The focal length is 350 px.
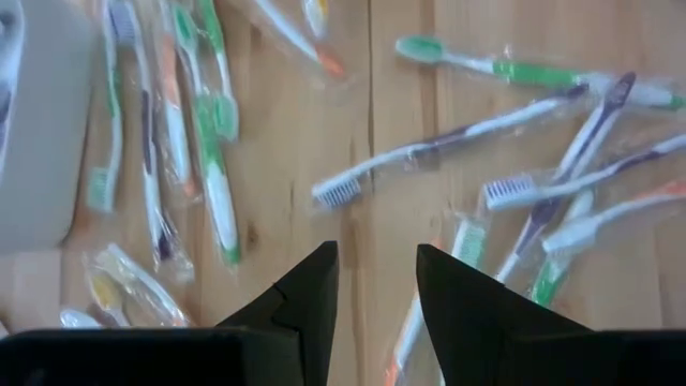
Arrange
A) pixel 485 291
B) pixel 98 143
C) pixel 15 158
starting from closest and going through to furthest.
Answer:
pixel 485 291, pixel 15 158, pixel 98 143

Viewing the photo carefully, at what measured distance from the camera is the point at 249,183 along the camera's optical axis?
23.8 centimetres

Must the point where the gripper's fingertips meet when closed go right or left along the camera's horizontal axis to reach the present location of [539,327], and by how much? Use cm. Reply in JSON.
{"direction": "right", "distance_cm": 2.3}

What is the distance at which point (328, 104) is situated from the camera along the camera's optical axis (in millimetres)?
238

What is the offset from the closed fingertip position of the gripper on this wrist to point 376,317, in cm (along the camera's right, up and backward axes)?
(1.0, -5.9, -11.4)

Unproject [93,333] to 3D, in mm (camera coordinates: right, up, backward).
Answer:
(-26, -14, -36)

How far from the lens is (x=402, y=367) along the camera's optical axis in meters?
0.213

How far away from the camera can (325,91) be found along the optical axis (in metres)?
0.239

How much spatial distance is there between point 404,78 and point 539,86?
0.287 feet

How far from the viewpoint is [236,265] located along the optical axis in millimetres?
234

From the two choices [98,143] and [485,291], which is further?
[98,143]

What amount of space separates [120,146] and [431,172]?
0.217 m

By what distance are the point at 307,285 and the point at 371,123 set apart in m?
0.174

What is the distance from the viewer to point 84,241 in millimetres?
242

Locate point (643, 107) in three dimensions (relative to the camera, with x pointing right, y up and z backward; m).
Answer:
(0.186, 0.055, -0.214)

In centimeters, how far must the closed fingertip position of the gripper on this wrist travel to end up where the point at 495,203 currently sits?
12.1

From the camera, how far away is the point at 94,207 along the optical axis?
9.39 inches

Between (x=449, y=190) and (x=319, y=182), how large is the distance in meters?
0.085

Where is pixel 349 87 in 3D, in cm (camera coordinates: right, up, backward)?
(0.3, 7.4, -23.7)

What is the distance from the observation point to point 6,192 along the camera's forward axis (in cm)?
19.8

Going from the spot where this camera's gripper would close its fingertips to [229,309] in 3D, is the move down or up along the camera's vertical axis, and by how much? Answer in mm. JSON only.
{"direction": "down", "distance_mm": 57}

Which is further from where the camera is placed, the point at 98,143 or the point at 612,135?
the point at 98,143

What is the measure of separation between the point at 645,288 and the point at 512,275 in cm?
8.5

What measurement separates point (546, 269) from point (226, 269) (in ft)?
0.660

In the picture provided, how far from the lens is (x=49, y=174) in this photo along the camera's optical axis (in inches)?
8.80

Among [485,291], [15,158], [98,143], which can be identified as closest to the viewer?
[485,291]
